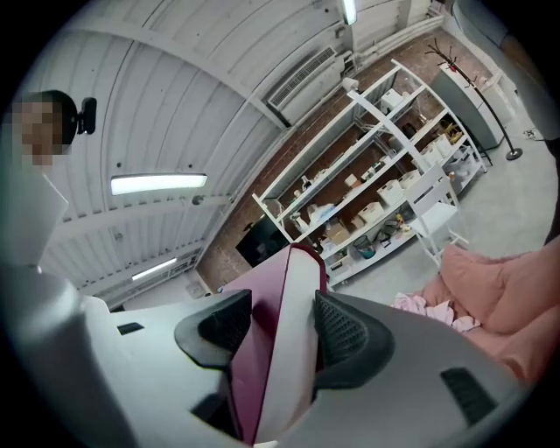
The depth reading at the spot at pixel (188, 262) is four hundred forty-one centimetres.
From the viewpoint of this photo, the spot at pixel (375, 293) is one hundred twenty-nine centimetres away.
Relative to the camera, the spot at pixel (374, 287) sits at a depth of one hundred thirty-nine centimetres.
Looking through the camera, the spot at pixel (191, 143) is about one hundred forty-eight centimetres away.
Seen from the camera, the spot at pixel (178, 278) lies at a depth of three hundred ninety-nine centimetres.
